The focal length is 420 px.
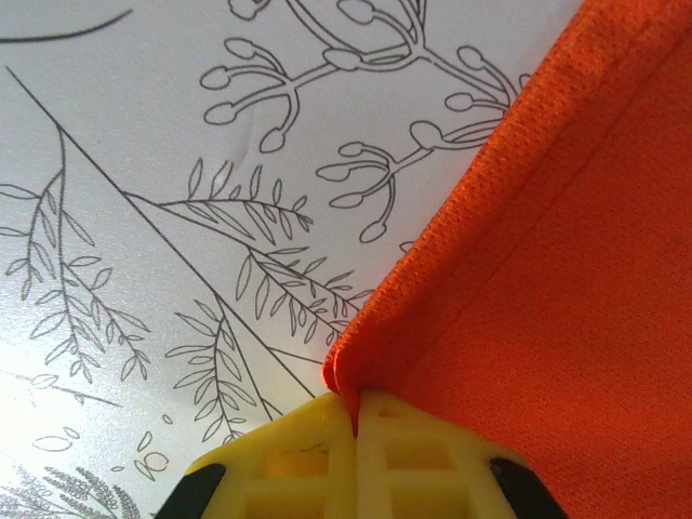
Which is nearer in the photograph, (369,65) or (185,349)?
(369,65)

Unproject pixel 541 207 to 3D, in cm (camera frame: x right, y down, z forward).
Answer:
(3.5, -1.0, 7.6)

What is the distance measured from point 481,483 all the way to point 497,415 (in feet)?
0.132

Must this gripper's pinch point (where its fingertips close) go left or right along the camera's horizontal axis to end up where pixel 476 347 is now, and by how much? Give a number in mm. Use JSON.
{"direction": "right", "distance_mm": 24}

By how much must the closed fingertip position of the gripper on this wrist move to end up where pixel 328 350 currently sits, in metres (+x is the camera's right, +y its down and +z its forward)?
(-0.006, -0.015, -0.006)

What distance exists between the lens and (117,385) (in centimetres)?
9.0

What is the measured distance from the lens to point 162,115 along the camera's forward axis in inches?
2.71

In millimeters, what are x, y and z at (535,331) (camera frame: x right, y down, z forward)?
(38, 15, 86)

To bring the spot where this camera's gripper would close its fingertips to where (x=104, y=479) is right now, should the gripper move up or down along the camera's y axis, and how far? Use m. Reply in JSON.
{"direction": "down", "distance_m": 0.019}

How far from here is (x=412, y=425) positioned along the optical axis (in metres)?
0.074

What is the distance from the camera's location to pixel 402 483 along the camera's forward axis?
2.31 inches

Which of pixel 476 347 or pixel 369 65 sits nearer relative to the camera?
pixel 369 65

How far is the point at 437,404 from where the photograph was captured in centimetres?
9.3

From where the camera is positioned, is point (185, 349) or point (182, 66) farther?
point (185, 349)

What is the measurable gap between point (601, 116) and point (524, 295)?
1.36 inches

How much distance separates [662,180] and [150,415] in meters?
0.113

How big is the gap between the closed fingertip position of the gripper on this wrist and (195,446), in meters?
0.039

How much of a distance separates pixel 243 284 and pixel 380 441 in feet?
0.124

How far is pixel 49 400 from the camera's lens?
0.300ft

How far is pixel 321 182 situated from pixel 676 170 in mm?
62

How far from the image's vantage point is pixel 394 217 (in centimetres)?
7.7

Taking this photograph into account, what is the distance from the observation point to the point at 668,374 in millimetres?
90

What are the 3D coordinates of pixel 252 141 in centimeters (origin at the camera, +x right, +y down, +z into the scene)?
(-1.6, -2.0, 7.1)

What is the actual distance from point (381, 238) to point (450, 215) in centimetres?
1.3

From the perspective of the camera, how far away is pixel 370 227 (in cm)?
7.7
